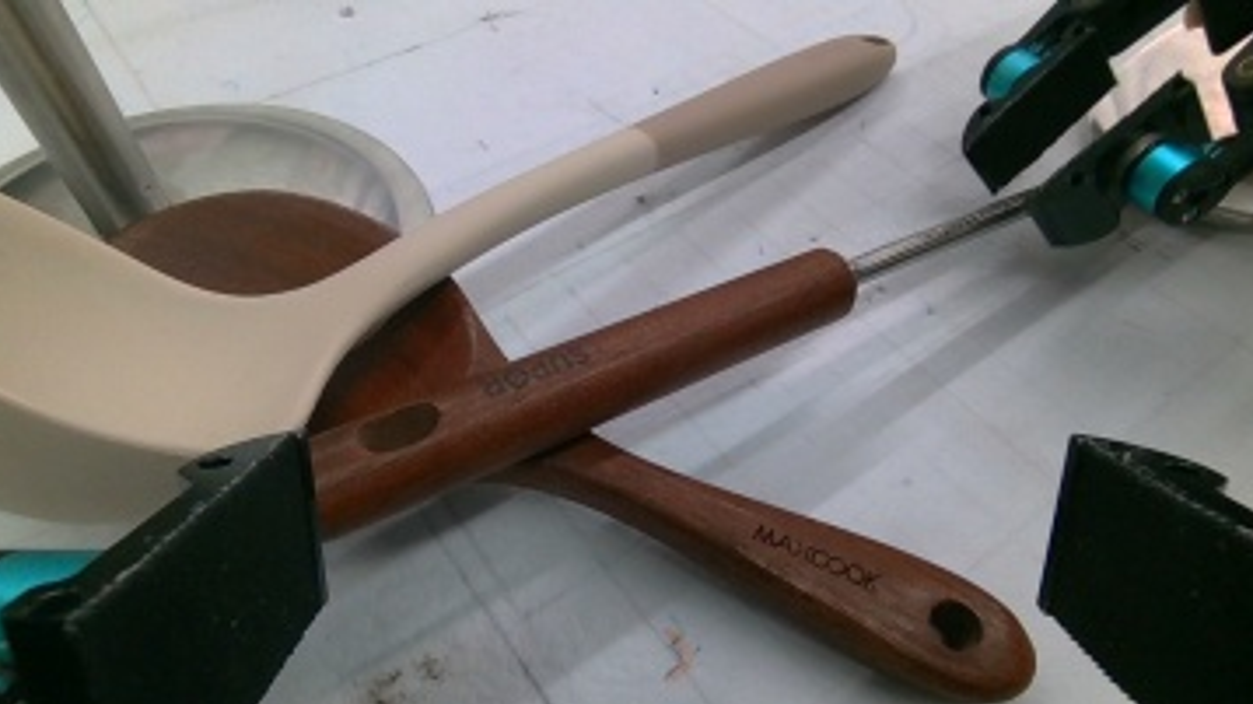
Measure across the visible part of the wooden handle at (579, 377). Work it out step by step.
True size: about 1.8 cm
Edge pixels: (566, 343), (596, 422)
Apparent size = sqrt((596 - 566)^2 + (422 - 343)^2) = 85 px
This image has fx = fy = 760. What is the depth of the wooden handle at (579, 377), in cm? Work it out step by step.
Distance from the camera = focal length * true size / apparent size = 760 * 1.8 / 85 = 16.1 cm
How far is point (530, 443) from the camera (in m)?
0.154
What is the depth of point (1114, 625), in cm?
8.1
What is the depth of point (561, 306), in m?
0.205
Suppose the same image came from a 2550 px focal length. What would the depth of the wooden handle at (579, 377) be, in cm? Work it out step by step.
Distance from the camera = focal length * true size / apparent size = 2550 * 1.8 / 85 = 54.0 cm
